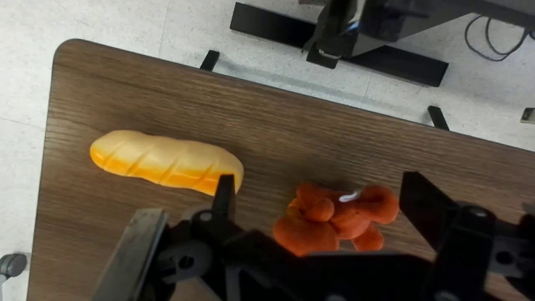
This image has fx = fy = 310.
> To set a cup at the far left of the pair in the image, next to which object should it go, the yellow loaf or the unmoved orange plush toy?
the yellow loaf
> Once the picture is rotated 180 degrees, which would have the smaller top-origin y pixel value, the unmoved orange plush toy or the yellow loaf?
the unmoved orange plush toy
> Would a hand coming straight in from the left edge of the frame pass the unmoved orange plush toy's horizontal position before reaching the yellow loaf's?
no
> If the gripper ignored the item closer to the image's top edge, which of the unmoved orange plush toy or the yellow loaf would it pick?
the unmoved orange plush toy
